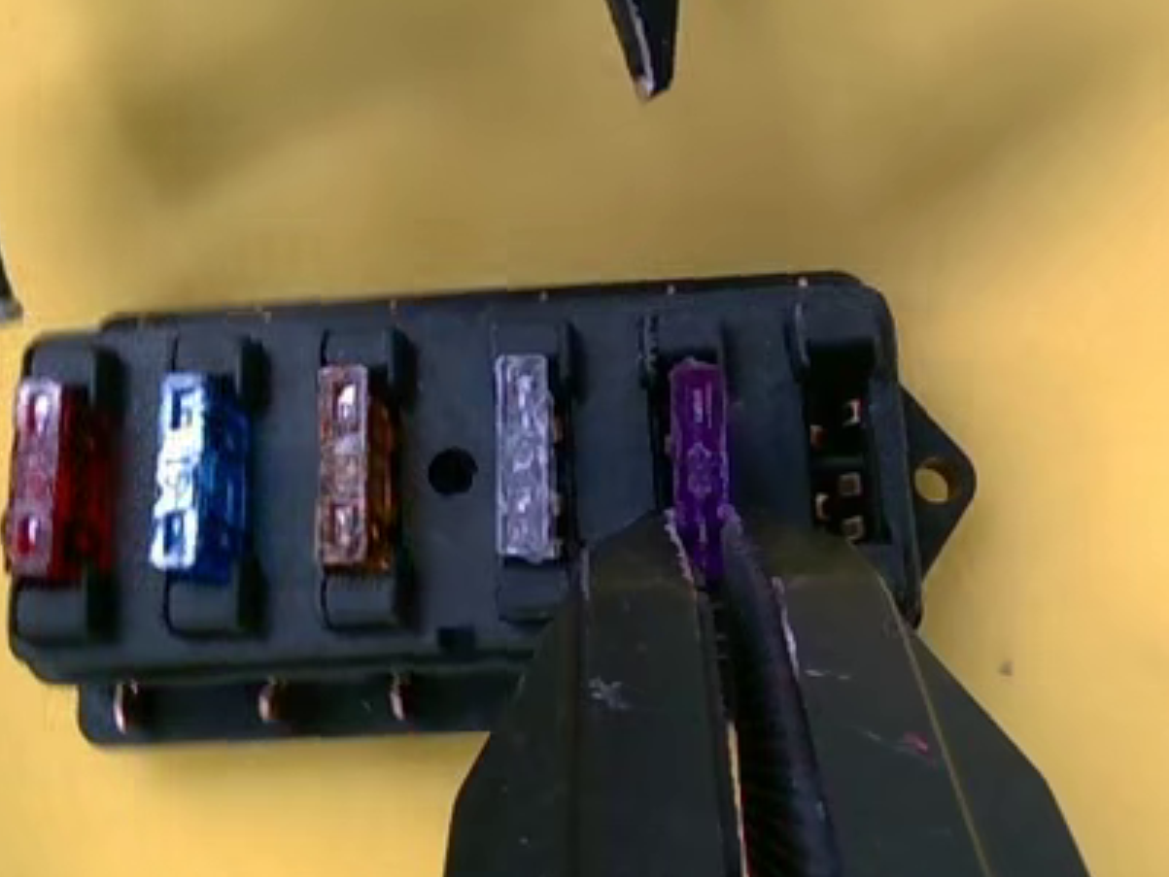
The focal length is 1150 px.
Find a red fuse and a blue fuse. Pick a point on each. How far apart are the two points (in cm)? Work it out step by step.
Red fuse: at (53, 531), depth ≈ 11.5 cm
Blue fuse: at (202, 467), depth ≈ 11.6 cm
Gap in the image plane ≈ 1.6 cm
Depth gap = 11.6 - 11.5 = 0.1 cm
Straight-line distance = sqrt(gap in the image plane^2 + depth gap^2) = sqrt(1.6^2 + 0.1^2) = 1.6 cm
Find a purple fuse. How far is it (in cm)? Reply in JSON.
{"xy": [701, 400], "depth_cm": 11.4}
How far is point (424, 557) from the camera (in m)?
0.119
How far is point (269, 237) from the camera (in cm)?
15.3
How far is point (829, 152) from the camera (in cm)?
15.0
